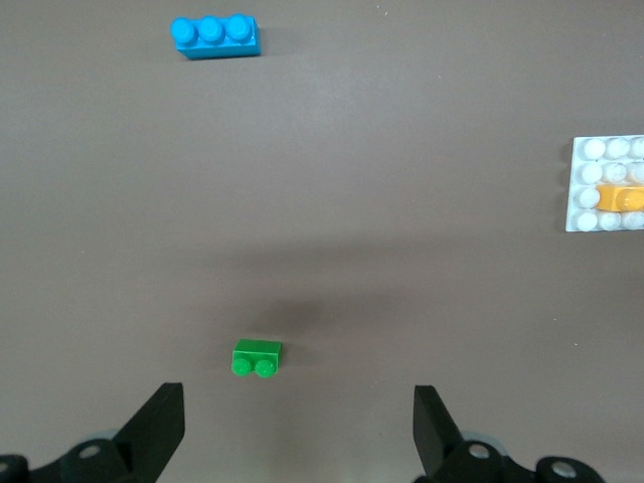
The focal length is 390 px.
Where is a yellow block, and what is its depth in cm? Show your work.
Position in the image: (616, 198)
Edge pixels: (619, 186), (619, 211)
Size in pixels = 211 - 186 = 25 px
Real size ≈ 3.2 cm
Distance from the camera = focal length × real size / size in pixels = 390 × 3.2 / 25 = 49.9 cm
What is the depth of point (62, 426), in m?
0.60
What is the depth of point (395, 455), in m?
0.61
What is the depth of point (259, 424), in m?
0.60
